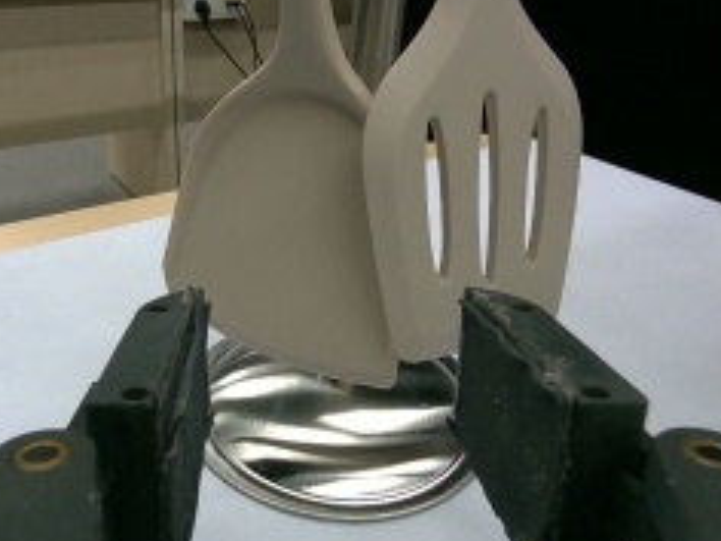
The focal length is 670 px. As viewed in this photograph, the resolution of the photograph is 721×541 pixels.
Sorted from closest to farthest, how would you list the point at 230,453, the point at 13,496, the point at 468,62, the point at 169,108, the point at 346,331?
the point at 13,496 < the point at 468,62 < the point at 346,331 < the point at 230,453 < the point at 169,108

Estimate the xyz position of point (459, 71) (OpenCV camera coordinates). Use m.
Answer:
(0.027, -0.055, 0.189)

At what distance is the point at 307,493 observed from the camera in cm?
26.9

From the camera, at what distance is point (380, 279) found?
200 millimetres

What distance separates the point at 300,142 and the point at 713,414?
27.1 centimetres

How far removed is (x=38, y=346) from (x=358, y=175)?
0.736ft

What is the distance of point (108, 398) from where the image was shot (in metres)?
0.074

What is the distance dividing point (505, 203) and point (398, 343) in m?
0.052

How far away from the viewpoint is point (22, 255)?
40.9cm

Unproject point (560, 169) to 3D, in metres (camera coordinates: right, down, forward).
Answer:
(0.061, -0.031, 0.214)

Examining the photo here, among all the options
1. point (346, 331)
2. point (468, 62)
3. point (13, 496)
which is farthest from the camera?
point (346, 331)

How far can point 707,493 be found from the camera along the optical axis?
0.066 m

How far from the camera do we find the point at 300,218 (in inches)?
8.10

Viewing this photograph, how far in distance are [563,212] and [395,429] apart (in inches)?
5.44

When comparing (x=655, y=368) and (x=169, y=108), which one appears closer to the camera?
(x=655, y=368)

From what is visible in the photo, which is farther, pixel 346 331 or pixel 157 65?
pixel 157 65

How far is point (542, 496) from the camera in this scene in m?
0.082

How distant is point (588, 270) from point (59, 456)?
447mm

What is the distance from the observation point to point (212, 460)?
27.9 centimetres

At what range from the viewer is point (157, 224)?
469mm

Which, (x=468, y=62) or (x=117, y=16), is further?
(x=117, y=16)

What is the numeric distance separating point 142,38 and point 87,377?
127.5cm

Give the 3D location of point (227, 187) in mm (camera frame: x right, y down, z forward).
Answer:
(-42, -26, 207)
